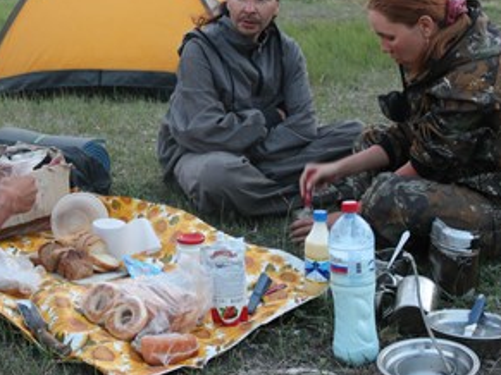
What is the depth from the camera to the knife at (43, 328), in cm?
301.8
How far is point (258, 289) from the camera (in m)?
3.240
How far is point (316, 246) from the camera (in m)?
3.309
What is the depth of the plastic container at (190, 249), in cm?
321.5
